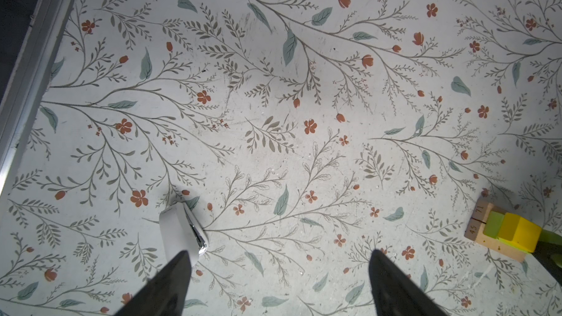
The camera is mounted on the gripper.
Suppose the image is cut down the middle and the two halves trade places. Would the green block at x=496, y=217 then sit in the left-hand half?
yes
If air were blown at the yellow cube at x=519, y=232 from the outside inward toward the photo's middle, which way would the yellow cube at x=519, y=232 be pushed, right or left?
left
